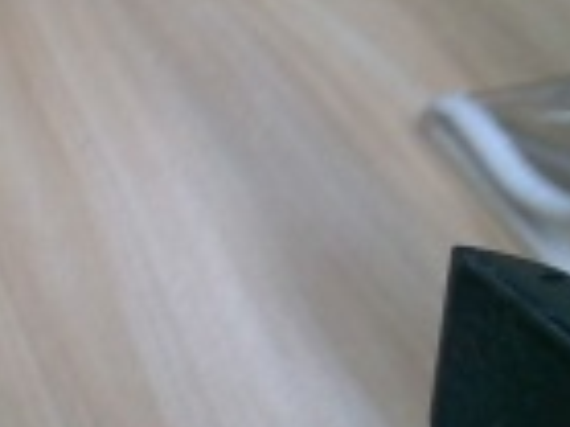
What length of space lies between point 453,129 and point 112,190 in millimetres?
92

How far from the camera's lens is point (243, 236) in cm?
21.7

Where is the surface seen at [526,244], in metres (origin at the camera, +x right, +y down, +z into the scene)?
(0.057, 0.008, 0.237)

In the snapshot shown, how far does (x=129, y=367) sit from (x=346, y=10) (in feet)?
0.465

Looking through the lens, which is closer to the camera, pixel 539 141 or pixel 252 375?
pixel 252 375

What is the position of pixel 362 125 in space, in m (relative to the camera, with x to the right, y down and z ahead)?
(0.019, -0.023, 0.251)

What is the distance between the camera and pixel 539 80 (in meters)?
0.281

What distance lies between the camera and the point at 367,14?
0.927 ft

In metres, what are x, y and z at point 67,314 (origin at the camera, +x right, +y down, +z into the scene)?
(-0.047, 0.022, 0.191)

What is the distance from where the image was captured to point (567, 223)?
24.3cm

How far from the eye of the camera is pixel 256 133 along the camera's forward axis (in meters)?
0.239

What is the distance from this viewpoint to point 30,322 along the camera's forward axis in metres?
0.187

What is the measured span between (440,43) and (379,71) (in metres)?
0.026

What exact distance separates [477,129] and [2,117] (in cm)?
12.1

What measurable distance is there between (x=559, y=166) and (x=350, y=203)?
0.195 feet

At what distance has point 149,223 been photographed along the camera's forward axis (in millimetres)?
212

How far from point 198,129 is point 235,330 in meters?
0.061

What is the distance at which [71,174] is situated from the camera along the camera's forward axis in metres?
0.215

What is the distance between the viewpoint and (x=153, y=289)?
200mm
